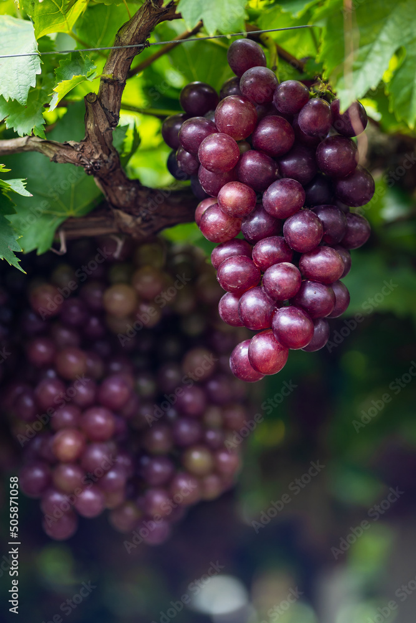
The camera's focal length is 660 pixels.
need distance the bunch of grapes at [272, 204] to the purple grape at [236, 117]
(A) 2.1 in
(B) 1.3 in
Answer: (A) 2.1 in
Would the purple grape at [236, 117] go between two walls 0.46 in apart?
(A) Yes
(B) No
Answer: (B) No
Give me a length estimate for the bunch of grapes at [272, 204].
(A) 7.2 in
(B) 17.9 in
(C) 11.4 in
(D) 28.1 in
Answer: (A) 7.2 in
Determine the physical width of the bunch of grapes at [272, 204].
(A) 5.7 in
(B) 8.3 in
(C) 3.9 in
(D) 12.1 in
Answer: (C) 3.9 in
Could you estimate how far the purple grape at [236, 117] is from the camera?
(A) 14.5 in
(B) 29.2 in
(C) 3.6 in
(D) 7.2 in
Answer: (A) 14.5 in
